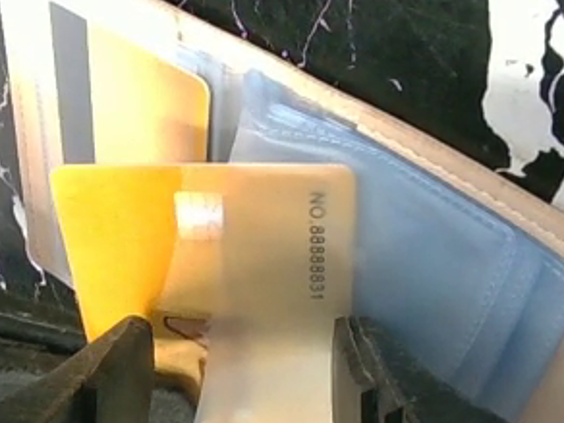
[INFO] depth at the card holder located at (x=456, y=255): 12.6 cm
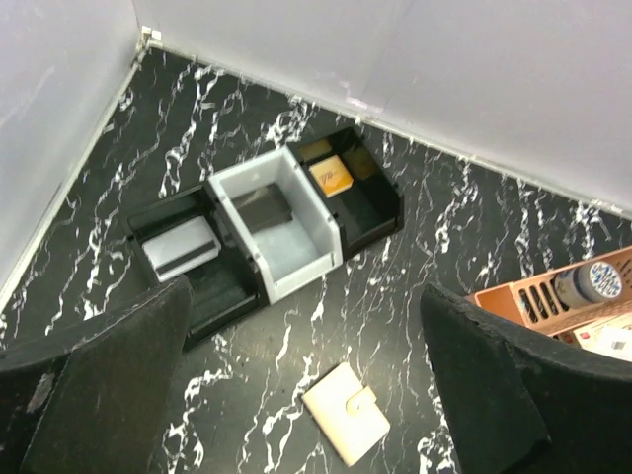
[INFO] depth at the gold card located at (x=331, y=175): 63.6 cm
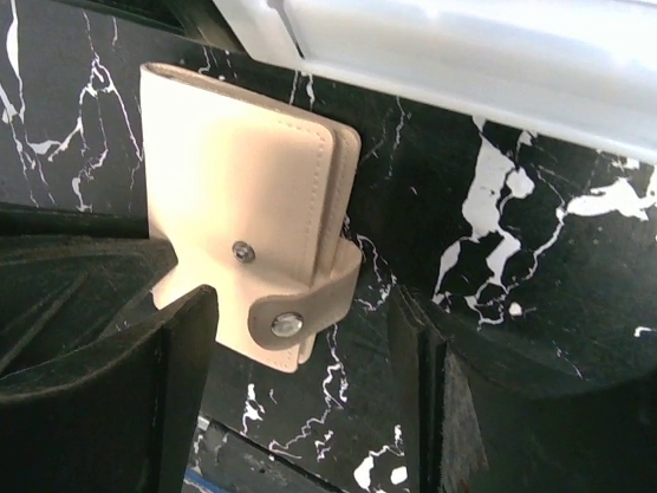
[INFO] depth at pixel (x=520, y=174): 13.1 cm
